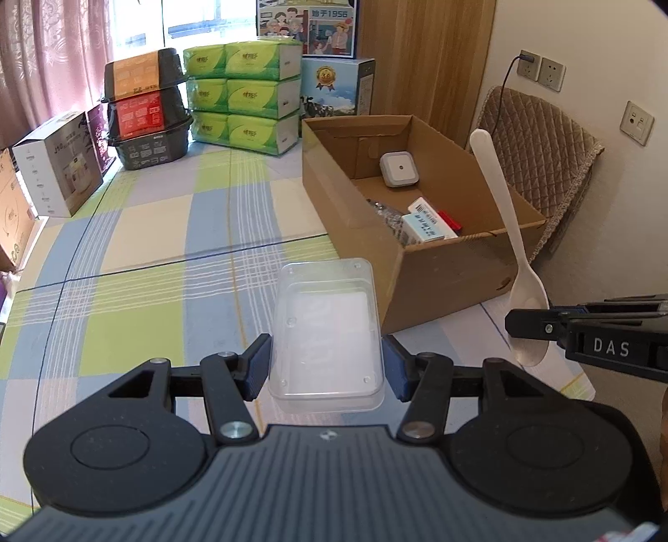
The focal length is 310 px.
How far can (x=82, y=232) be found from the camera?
45.7 cm

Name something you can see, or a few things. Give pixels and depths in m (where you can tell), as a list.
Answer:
- open cardboard box (422,249): 0.258 m
- checked tablecloth (137,258): 0.424 m
- barcode (426,218): 0.293 m
- clear plastic box (325,333)
- pale plastic spoon (530,292)

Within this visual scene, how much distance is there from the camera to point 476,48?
2.425ft

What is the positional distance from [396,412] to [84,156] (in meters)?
0.720

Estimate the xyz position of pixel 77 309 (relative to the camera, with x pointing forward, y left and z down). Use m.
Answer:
(0.343, 0.376, 0.064)

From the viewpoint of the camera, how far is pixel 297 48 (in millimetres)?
526

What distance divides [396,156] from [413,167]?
0.040m

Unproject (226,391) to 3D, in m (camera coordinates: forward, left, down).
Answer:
(0.075, 0.028, 0.034)

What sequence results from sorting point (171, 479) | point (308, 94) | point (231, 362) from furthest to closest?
point (308, 94) → point (231, 362) → point (171, 479)

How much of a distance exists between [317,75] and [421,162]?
307 mm

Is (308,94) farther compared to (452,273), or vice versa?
(308,94)

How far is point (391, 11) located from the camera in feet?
2.008

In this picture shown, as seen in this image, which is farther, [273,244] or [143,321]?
[273,244]

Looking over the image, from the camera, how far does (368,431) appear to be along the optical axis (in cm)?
5.9

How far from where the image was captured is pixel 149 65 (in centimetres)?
46.1

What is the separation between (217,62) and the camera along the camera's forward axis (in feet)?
1.739

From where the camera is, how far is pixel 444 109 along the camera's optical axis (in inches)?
34.18

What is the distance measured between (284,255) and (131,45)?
164.5 centimetres
